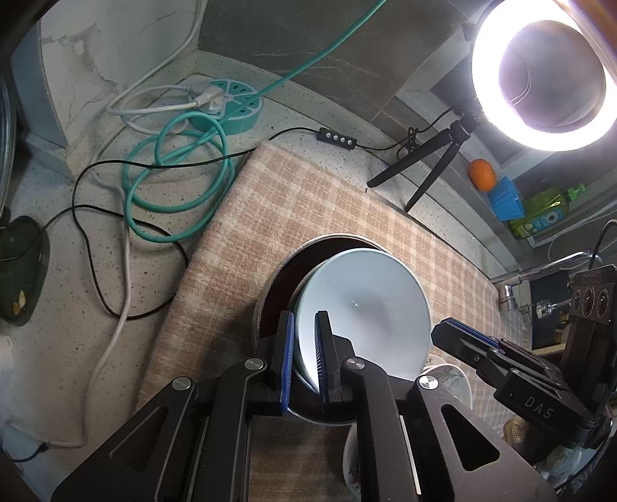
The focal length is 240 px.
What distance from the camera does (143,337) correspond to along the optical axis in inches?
7.17

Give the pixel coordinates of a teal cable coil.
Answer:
(173, 185)

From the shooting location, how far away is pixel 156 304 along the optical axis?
7.80 inches

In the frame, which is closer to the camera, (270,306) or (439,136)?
(270,306)

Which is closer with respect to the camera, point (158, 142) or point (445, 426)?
point (445, 426)

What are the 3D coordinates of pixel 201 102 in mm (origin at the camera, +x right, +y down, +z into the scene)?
(-122, -183, 220)

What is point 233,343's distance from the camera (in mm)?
192

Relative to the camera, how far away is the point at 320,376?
8.0cm

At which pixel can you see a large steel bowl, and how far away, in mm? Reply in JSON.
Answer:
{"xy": [266, 293], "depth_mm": 145}

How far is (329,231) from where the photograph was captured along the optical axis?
0.27 meters

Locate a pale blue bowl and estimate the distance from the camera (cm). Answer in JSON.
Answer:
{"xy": [366, 293], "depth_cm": 16.9}

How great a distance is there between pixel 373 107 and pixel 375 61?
89 mm

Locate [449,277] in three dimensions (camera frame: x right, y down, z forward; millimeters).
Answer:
(246, 35, 345)

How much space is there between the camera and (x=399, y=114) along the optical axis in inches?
14.32

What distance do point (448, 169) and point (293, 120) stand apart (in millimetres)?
316

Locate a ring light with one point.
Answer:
(540,70)

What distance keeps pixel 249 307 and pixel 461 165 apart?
1.701ft

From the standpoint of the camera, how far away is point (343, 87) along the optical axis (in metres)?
0.32

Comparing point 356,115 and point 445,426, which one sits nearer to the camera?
point 445,426

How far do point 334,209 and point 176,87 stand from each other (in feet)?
0.94

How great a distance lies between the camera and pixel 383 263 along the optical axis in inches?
6.41
